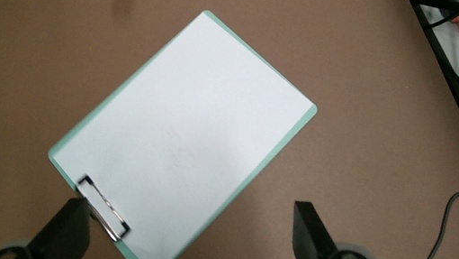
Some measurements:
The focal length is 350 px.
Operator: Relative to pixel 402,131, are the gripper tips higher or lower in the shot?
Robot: Lower
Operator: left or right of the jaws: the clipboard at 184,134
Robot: Left
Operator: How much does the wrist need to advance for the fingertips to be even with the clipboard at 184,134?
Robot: Roughly 303 millimetres
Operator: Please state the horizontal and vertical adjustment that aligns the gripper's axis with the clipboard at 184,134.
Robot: 31 millimetres to the left, 47 millimetres down
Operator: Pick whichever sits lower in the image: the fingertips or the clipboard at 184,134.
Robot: The fingertips
